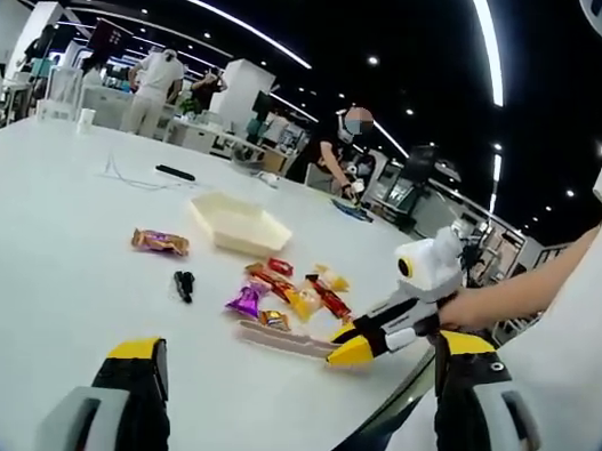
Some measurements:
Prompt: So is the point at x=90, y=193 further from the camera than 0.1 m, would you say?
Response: yes

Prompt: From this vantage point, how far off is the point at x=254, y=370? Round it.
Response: 0.20 m

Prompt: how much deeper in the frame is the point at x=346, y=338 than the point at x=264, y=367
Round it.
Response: 0.06 m

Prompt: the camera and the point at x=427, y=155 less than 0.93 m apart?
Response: no

